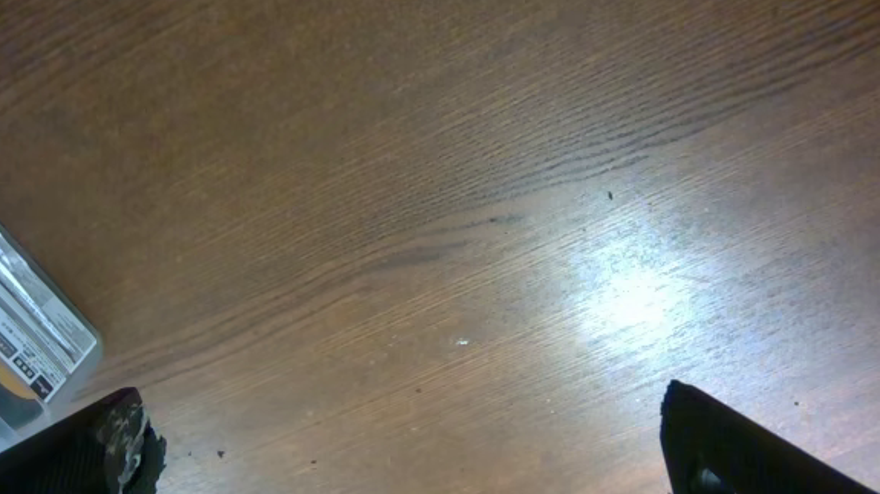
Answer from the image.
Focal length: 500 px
Prompt: Left or right: which way must the jaws travel to line up with the label located at [14, 314]?
Response: left

Prompt: How much more forward travel do the fingers need to be level with the label located at [14, 314]?
Response: approx. 0.128 meters

